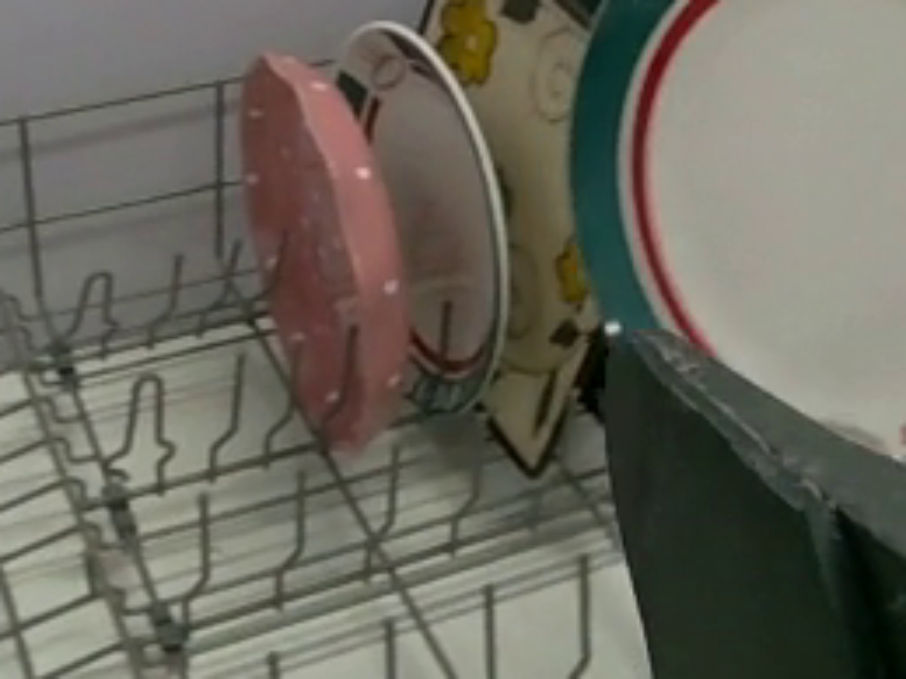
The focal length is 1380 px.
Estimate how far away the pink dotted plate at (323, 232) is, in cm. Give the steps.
Real span ≈ 17.5 cm
Edge pixels: (283, 58), (372, 436)
Span in pixels = √((372 - 283)² + (436 - 58)²) = 388 px
Depth = focal length · real span / span in pixels = 1380 · 17.5 / 388 = 62.2 cm
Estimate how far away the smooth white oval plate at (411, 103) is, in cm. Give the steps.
Real span ≈ 18.7 cm
Edge pixels: (391, 22), (478, 397)
Span in pixels = √((478 - 391)² + (397 - 22)²) = 385 px
Depth = focal length · real span / span in pixels = 1380 · 18.7 / 385 = 67.0 cm
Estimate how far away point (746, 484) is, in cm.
10.4
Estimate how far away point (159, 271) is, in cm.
80.4
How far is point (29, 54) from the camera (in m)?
0.70
